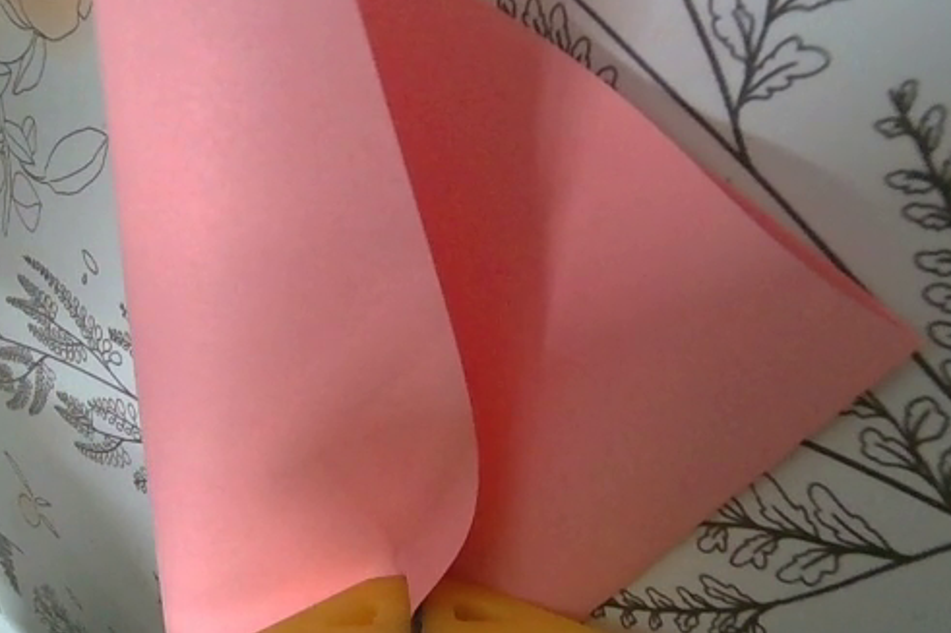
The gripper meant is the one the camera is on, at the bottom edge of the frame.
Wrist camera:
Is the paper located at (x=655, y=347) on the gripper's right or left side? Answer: right
